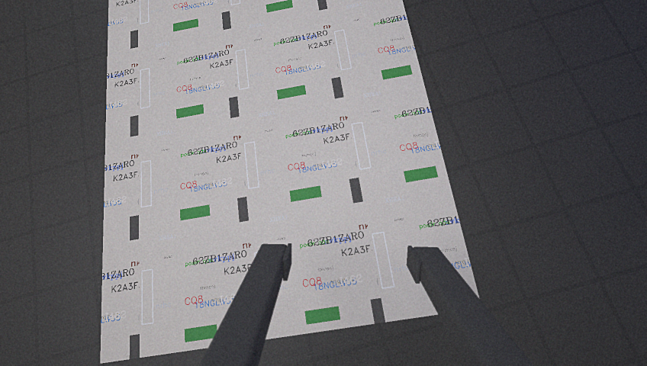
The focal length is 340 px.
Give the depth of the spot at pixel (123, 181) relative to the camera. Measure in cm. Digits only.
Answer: 21.3
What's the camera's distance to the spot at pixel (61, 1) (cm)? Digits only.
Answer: 25.7
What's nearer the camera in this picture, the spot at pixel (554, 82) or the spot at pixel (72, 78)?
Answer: spot at pixel (554, 82)
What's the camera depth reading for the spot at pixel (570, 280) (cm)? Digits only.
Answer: 17.4
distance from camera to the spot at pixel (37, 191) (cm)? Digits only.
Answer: 21.8
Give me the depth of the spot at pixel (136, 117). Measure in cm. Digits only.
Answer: 22.4
